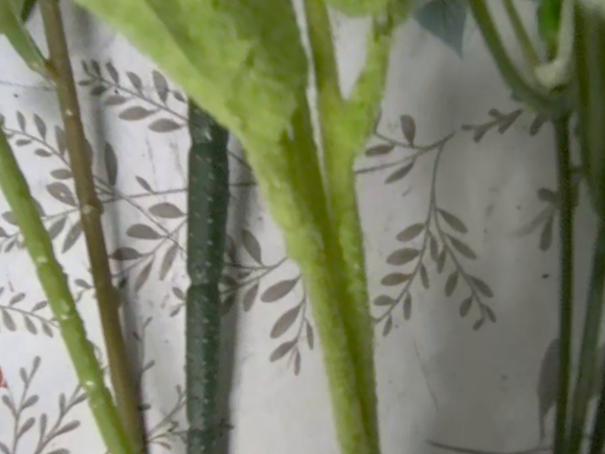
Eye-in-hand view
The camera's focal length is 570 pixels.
> From the camera, how far is pixel (391, 359)? Roughly is fine. Spell it out.
eleven centimetres
> What's the range from the camera to pixel (288, 122)? Roughly is fine. Spell it out.
eight centimetres
> how far away is pixel (435, 95) from the camera in this shot
Roughly is fine. Spell it out.
twelve centimetres
> Pixel (561, 255): more than 6 centimetres from the lens or not? Yes or no?
yes
> Which sits closer to the camera, pixel (170, 178) or pixel (505, 453), in this frame?
pixel (505, 453)
